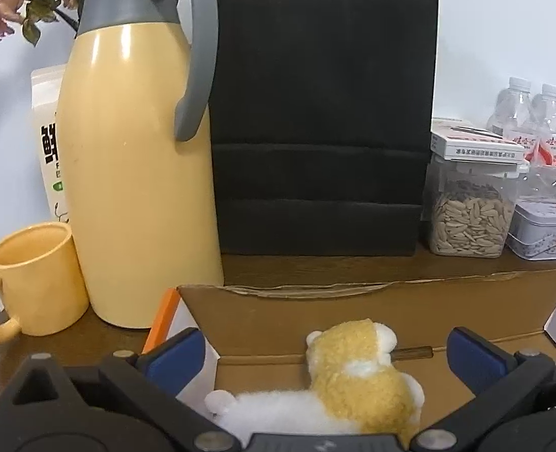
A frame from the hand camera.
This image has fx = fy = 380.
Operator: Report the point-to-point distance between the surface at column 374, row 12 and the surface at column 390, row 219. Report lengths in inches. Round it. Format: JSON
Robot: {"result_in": 9}
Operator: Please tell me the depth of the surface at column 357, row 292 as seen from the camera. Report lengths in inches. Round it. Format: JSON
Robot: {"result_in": 10}
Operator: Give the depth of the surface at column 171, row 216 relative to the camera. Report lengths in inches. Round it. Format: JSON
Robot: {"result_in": 11}
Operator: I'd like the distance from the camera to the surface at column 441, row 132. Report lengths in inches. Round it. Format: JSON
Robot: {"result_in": 15}
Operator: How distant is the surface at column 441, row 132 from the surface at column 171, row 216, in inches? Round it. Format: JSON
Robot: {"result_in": 11}
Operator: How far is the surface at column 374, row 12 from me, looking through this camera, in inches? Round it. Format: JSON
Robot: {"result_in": 13}
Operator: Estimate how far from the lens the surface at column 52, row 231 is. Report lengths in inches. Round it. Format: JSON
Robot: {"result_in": 13}
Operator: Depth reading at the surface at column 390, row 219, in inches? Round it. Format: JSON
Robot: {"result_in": 16}
